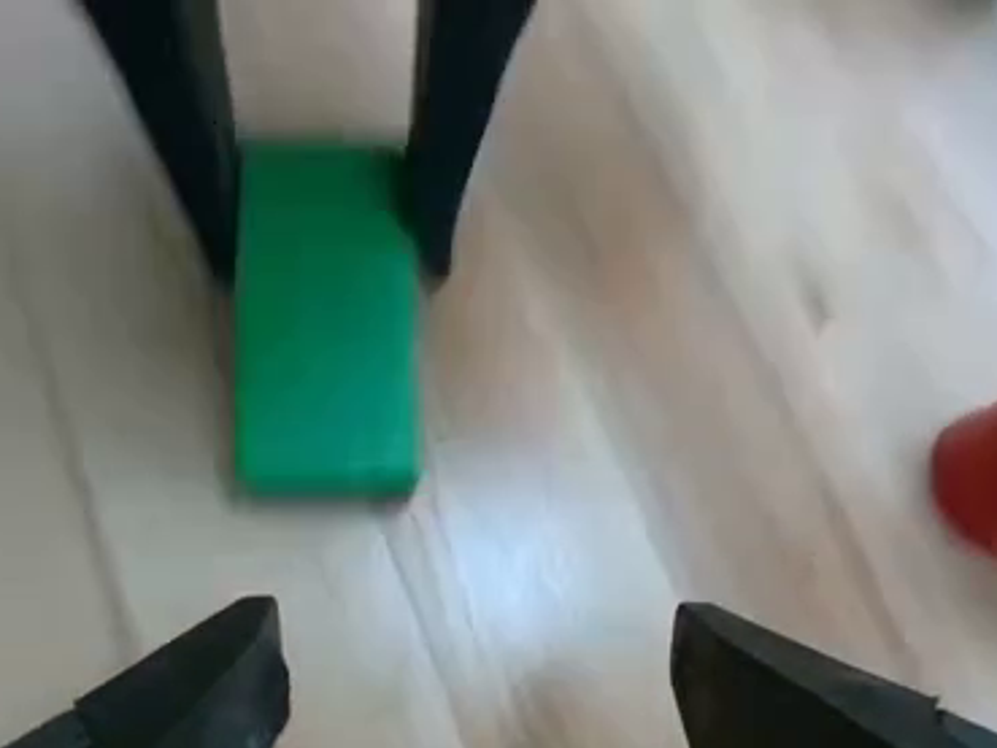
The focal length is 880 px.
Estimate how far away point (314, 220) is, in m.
0.15
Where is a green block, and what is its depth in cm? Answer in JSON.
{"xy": [322, 247], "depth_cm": 14.6}
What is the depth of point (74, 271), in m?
0.16
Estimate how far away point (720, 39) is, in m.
0.18
